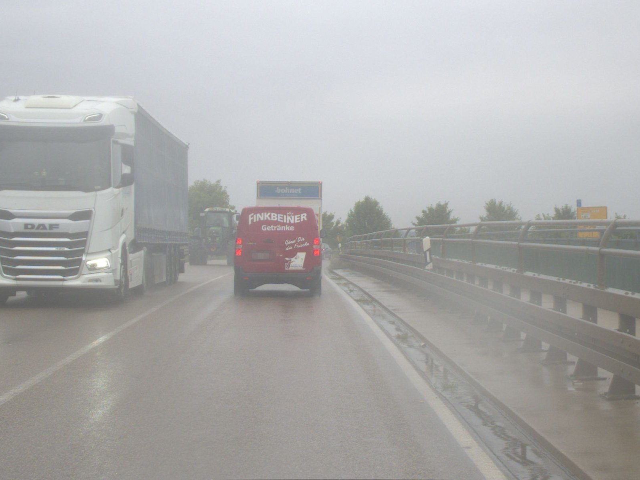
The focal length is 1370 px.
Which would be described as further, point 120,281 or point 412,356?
point 120,281

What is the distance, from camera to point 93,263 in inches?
968

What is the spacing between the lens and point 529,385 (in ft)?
38.3

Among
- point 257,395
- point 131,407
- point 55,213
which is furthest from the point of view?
point 55,213

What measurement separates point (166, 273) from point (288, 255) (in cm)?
533

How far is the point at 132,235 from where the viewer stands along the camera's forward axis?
25176 mm

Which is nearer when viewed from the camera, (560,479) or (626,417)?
(560,479)

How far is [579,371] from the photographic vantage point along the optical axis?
41.7 feet

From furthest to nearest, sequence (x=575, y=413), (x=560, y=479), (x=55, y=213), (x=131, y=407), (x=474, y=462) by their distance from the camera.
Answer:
(x=55, y=213), (x=131, y=407), (x=575, y=413), (x=474, y=462), (x=560, y=479)

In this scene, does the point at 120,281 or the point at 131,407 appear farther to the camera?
the point at 120,281

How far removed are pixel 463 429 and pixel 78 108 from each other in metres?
16.7

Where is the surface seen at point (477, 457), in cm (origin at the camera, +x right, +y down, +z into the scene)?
(98, 134, 852)

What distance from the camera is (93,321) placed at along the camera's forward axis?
64.8 feet

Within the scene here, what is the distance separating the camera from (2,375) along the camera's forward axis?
13134 millimetres

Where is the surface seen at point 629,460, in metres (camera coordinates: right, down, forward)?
(1.85, 1.31, 8.21)

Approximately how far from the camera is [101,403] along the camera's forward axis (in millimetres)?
11022

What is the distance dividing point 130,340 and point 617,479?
10.1 m

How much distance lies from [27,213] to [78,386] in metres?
13.1

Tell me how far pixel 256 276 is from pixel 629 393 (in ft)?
57.8

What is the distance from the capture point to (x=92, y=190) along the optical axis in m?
24.6

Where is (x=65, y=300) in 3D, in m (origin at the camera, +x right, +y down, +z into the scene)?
(-4.59, 1.08, 24.72)

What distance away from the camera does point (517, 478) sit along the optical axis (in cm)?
811

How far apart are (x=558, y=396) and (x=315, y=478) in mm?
3480
